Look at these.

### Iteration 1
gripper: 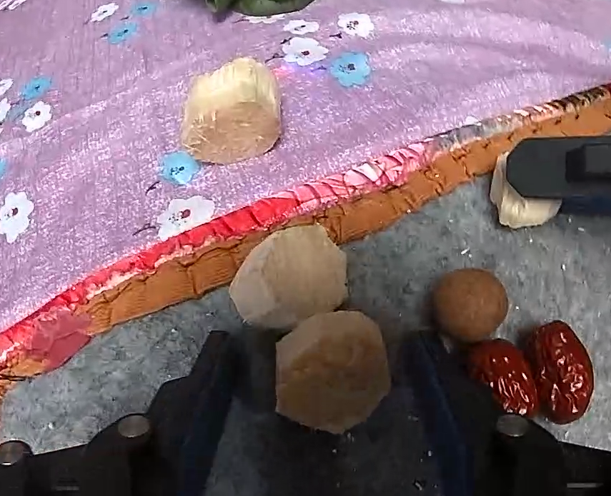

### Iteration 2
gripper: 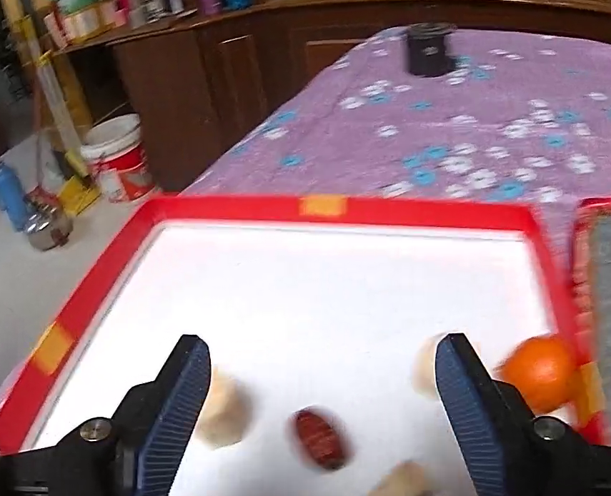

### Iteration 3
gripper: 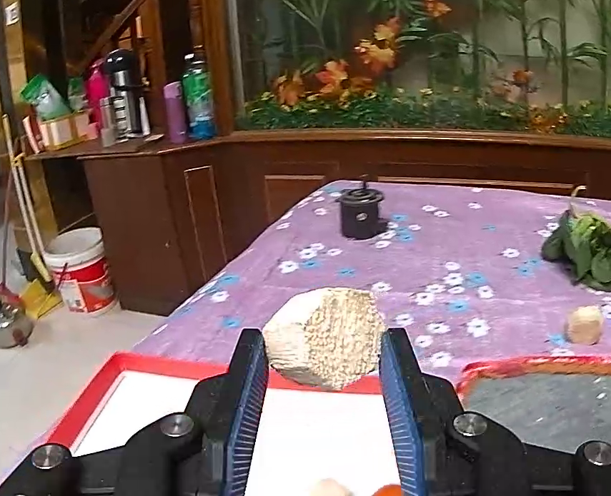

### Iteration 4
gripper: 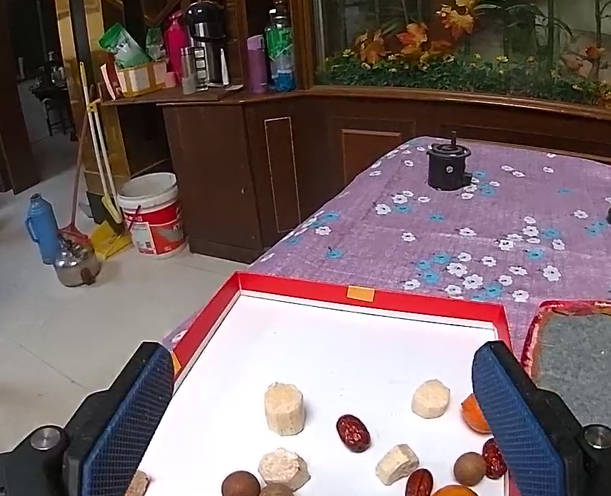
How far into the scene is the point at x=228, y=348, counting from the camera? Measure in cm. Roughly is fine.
38
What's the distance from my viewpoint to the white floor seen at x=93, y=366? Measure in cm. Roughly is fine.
146
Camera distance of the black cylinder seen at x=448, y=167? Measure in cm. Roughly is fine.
65
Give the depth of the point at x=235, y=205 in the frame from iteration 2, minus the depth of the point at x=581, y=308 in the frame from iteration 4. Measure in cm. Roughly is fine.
-8
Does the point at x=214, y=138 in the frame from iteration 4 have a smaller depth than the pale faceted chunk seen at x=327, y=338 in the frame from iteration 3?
No
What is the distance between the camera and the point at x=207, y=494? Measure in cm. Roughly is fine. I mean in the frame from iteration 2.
16
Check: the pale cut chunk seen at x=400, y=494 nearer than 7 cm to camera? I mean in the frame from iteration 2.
No
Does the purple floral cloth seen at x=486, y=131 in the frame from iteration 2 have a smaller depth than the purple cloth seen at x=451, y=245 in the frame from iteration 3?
Yes
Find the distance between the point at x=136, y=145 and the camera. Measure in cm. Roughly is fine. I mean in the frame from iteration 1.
19
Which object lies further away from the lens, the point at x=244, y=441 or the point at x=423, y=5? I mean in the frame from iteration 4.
point at x=423, y=5
